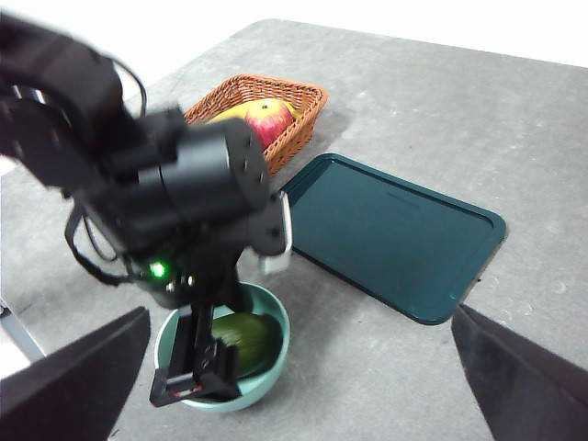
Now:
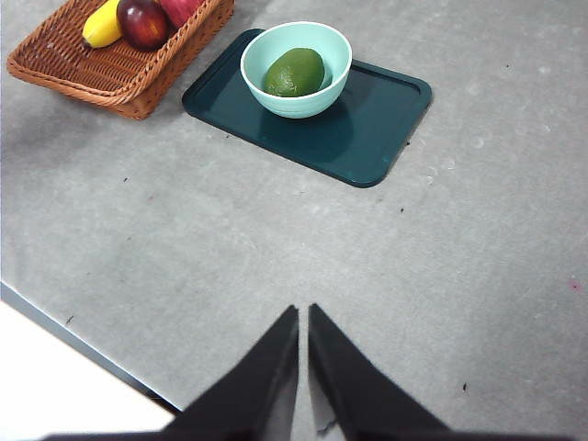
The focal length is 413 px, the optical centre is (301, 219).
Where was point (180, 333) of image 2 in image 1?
out of view
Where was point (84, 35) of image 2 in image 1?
hidden
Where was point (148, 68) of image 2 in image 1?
hidden
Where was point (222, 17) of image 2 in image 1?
[301, 142]
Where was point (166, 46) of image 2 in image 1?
hidden
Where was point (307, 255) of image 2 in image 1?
[360, 397]
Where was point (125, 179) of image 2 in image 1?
hidden
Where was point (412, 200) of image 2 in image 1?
hidden
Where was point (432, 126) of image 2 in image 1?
[506, 263]
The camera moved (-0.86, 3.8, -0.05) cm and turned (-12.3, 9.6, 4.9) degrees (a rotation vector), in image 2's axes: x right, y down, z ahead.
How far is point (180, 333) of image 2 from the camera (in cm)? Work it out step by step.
In image 1: out of view, so can't triangulate
Depth ≈ 36.8 cm
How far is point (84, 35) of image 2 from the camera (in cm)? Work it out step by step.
In image 1: hidden, so can't triangulate
Depth ≈ 53.7 cm
